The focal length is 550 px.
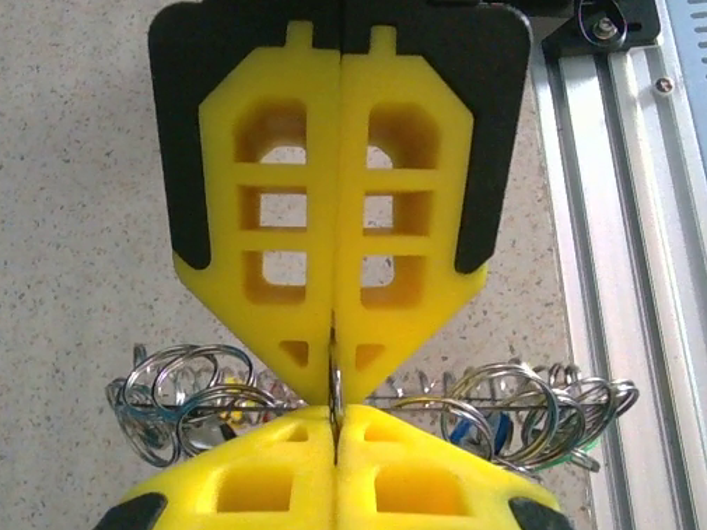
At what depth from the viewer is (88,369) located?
337 mm

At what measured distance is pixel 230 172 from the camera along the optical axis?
0.08 metres

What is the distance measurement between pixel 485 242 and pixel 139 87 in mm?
362

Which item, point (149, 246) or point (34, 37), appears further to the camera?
point (34, 37)

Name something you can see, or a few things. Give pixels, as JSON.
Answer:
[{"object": "keyring", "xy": [336, 388]}]

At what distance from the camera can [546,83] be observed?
347 millimetres

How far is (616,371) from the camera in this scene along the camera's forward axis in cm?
30.5

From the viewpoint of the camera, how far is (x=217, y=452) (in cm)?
7.4

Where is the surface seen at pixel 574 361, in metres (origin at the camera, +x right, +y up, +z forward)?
(0.122, -0.053, 0.309)

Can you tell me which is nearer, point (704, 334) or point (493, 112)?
point (493, 112)

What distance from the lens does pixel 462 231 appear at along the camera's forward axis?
0.285 feet

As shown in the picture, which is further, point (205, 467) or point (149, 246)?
point (149, 246)

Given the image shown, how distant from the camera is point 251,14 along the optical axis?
0.07 m

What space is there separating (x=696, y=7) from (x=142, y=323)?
0.41 meters

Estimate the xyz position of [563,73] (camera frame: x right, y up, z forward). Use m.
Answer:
(0.134, 0.123, 0.347)

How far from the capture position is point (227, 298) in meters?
0.09

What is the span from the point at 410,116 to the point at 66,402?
1.090ft

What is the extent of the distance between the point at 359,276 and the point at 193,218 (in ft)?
0.09
